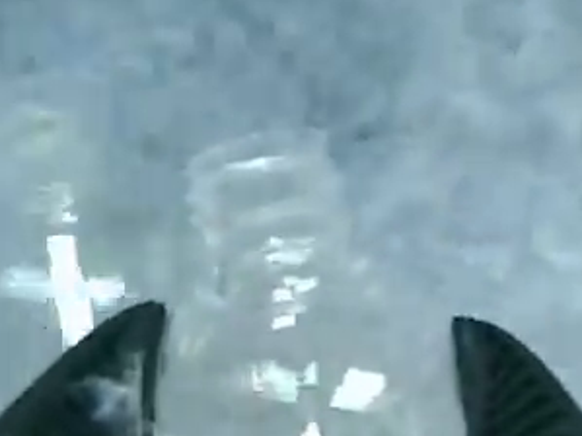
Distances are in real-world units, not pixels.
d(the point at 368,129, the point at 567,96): 3 centimetres
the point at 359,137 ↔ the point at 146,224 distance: 4 centimetres
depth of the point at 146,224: 16 centimetres
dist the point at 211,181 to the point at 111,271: 3 centimetres
